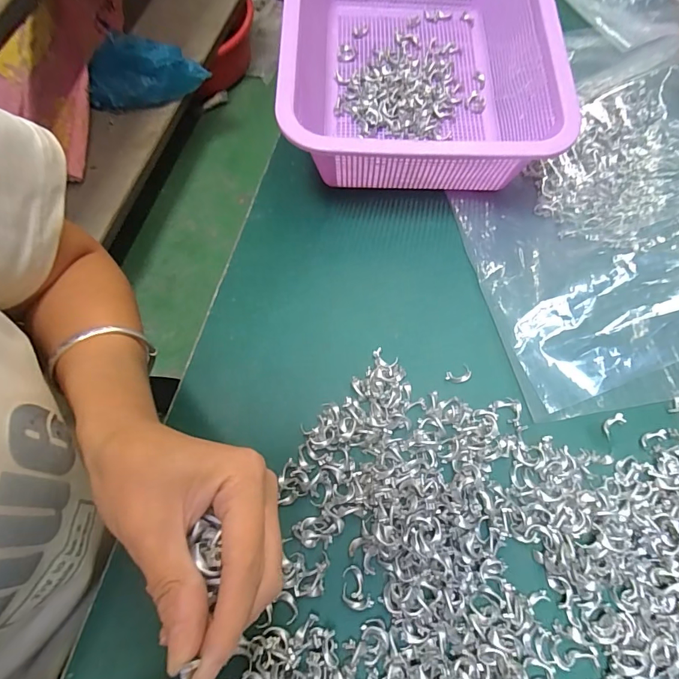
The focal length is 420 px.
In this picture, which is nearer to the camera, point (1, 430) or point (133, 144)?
point (1, 430)

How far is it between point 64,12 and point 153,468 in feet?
4.440

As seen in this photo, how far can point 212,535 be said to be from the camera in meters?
0.178

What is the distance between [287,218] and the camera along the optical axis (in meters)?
0.367

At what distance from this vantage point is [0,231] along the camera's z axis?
9.57 inches

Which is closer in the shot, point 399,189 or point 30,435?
point 30,435

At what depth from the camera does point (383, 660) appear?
0.248 m

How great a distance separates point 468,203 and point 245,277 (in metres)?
0.206

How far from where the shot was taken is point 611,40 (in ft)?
1.376

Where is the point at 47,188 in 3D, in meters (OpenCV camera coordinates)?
(-0.177, -0.093, 0.269)

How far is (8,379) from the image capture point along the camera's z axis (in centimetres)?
21.8

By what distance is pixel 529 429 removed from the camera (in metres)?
0.292

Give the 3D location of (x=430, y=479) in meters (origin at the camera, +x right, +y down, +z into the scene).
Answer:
(0.065, 0.097, 0.282)

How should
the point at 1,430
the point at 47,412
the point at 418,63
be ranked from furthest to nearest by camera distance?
1. the point at 418,63
2. the point at 47,412
3. the point at 1,430

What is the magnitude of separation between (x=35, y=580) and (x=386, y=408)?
0.724 feet

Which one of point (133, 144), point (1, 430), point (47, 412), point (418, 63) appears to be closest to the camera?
point (1, 430)

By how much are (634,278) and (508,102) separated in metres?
0.212

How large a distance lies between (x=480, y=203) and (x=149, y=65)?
3.265ft

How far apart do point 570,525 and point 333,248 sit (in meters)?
0.269

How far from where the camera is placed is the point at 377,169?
0.323 m

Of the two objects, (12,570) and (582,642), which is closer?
(12,570)

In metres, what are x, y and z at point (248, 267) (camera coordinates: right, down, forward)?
(-0.073, -0.060, 0.350)

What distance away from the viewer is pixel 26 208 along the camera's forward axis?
0.255 m
